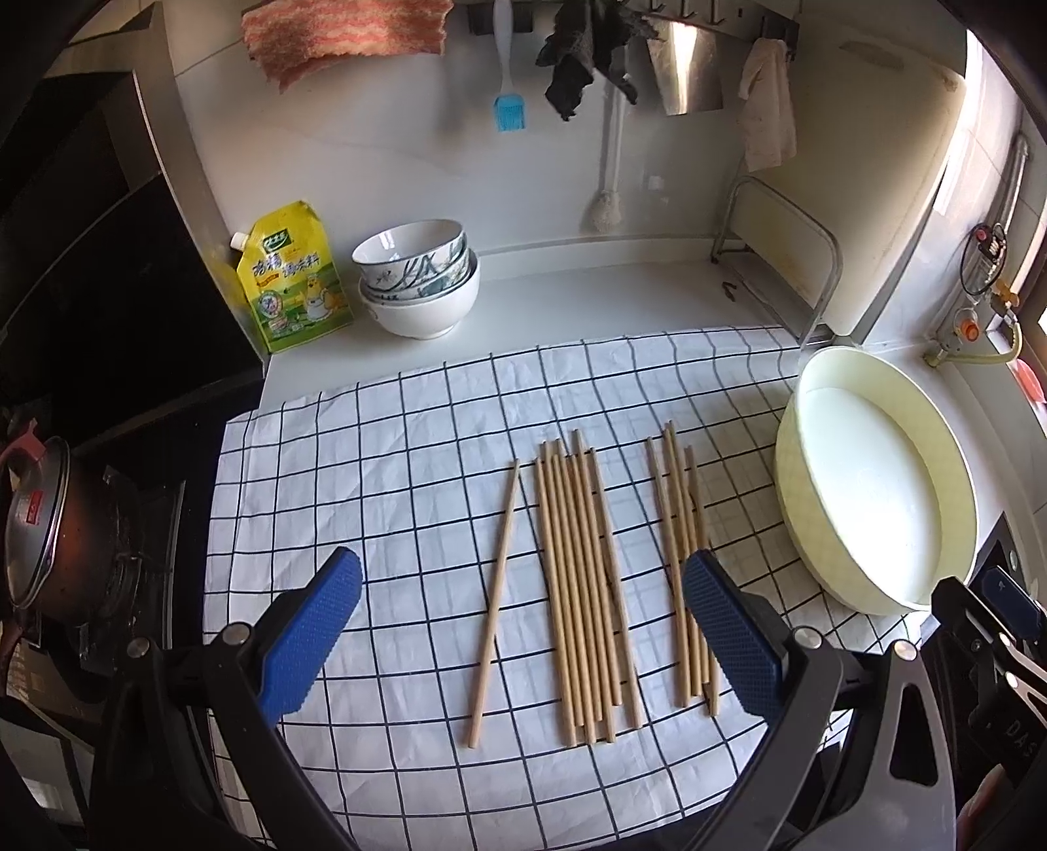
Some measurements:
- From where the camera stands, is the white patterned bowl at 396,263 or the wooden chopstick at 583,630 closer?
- The wooden chopstick.
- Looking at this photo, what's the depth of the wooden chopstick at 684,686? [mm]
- 239 mm.
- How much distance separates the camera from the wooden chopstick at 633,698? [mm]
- 239 mm.
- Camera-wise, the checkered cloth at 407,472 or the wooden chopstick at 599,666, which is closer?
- The wooden chopstick.
